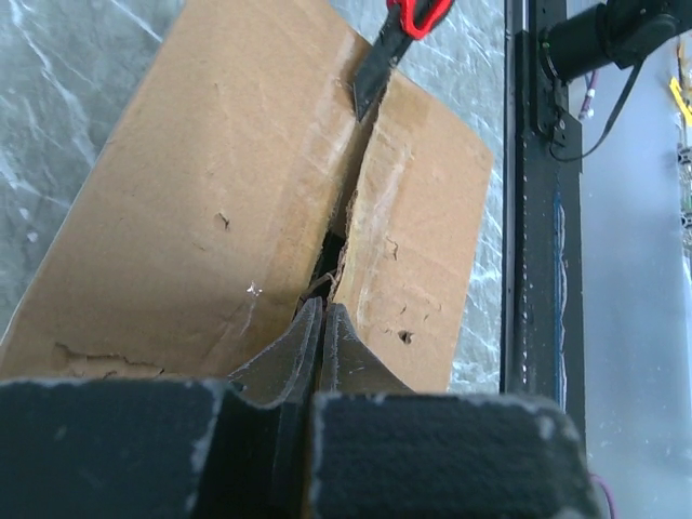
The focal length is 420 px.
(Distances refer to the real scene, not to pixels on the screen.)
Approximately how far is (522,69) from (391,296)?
402 mm

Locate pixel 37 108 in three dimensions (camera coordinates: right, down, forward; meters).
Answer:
(-0.143, -0.072, 0.195)

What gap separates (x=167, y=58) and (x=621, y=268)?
2.011 feet

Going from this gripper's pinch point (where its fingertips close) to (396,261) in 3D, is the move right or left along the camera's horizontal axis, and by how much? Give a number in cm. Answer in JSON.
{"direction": "right", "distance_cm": 2.7}

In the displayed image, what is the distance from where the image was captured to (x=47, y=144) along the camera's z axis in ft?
0.644

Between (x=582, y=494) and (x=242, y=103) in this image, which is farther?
(x=242, y=103)

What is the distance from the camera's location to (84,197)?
4.46 inches

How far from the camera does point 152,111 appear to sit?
0.417 ft

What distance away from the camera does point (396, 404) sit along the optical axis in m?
0.033

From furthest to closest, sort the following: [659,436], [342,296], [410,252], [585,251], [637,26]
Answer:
[659,436] → [585,251] → [637,26] → [410,252] → [342,296]

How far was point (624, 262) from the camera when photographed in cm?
57.4

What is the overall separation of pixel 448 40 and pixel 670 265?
57.5cm

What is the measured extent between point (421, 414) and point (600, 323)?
0.573 metres

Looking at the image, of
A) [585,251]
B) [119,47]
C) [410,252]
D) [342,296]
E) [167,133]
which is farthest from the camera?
[585,251]

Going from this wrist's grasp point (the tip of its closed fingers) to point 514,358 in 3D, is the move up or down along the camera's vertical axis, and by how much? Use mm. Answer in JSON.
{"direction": "down", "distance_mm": 75}

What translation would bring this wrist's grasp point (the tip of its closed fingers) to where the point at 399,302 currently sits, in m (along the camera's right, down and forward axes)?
(0.028, -0.001, 0.023)

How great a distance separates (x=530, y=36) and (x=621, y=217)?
28.1cm

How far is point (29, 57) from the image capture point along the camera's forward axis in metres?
0.195

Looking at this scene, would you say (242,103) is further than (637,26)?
No

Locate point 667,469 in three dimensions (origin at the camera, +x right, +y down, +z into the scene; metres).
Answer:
(0.467, 0.300, 0.605)

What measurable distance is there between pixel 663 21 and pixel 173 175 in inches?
18.49

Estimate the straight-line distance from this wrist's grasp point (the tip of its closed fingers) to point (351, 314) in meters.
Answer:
0.011

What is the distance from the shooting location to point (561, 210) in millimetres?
472

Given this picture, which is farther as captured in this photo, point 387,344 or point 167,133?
point 387,344

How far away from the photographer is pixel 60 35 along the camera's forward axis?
20.3 cm

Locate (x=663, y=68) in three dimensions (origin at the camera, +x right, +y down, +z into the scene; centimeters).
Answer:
(57.1, -34.7, 75.0)

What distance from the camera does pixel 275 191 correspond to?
0.489 ft
